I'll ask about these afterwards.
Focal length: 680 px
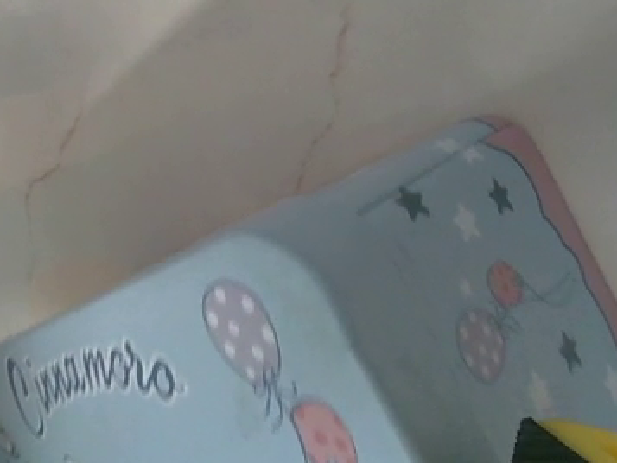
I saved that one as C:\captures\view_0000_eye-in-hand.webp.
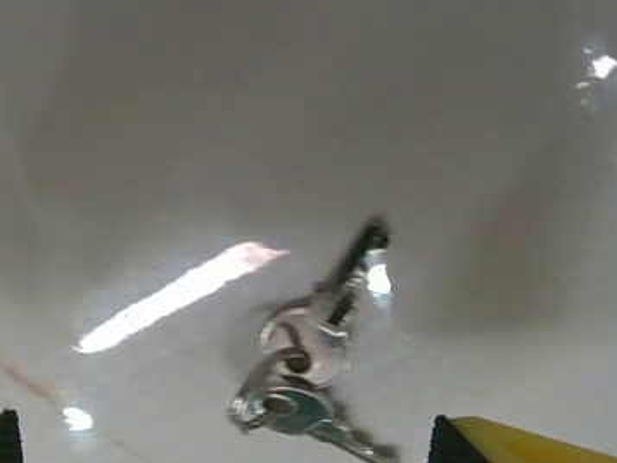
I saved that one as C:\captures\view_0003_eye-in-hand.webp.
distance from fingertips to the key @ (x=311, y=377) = 0.02 meters
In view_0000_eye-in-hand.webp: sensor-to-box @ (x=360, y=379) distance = 0.09 meters
